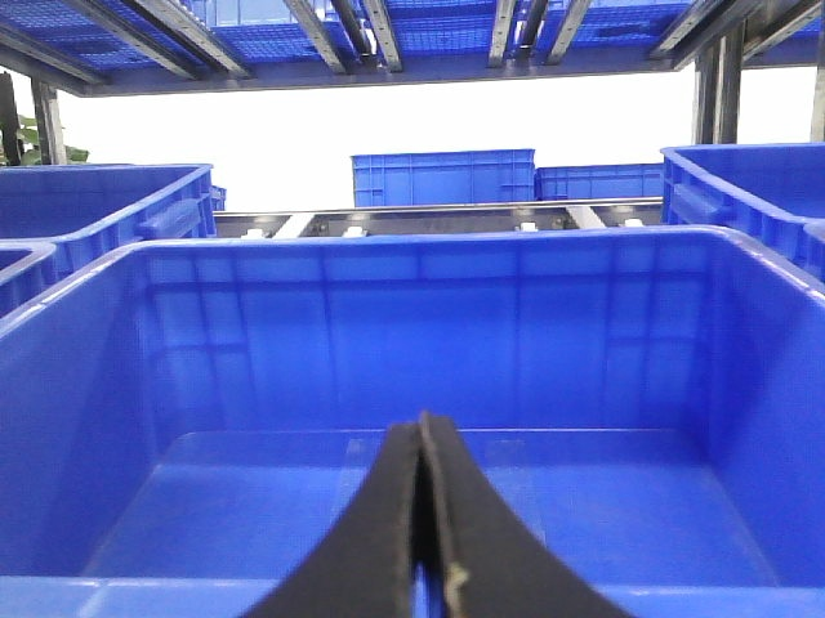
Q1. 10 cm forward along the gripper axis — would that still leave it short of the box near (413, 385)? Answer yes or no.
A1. Yes.

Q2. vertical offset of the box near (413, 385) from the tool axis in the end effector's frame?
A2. Down by 16.5 cm.

